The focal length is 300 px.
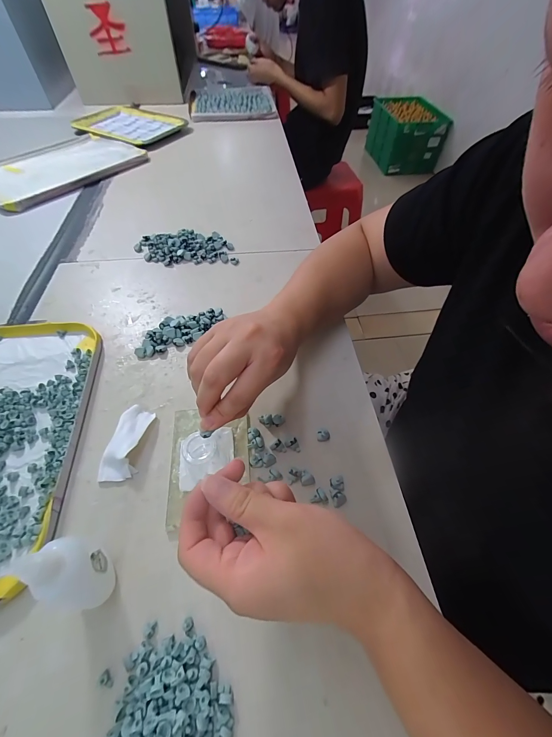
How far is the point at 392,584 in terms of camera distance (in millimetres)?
151

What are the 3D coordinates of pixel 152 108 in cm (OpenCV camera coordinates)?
(-35.3, -74.2, 85.0)

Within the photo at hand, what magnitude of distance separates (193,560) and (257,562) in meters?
0.037

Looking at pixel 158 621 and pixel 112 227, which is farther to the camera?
pixel 112 227

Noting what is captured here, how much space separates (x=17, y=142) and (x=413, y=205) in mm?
1142

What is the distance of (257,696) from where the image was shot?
7.29 inches

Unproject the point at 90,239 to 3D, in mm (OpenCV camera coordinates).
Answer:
(-304, -212, 487)

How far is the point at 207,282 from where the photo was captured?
1.402 ft

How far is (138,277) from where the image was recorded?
0.427 m

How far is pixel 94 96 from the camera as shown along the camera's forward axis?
0.980 m

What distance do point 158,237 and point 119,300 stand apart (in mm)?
138

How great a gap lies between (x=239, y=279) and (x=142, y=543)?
0.340m

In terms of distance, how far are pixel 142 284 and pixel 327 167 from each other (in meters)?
1.350

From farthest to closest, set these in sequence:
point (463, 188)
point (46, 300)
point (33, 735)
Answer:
point (46, 300) → point (463, 188) → point (33, 735)

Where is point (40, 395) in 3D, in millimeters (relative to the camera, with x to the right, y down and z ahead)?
(-240, 27, 302)

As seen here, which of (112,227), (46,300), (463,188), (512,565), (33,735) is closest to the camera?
(33,735)

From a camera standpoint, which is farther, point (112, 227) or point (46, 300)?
point (112, 227)

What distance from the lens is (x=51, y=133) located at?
2.890 feet

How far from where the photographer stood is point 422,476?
406 millimetres

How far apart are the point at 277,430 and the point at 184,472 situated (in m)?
0.092

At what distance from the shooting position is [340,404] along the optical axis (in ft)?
0.985

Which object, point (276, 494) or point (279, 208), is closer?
point (276, 494)

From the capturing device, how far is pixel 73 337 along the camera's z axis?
0.356 m
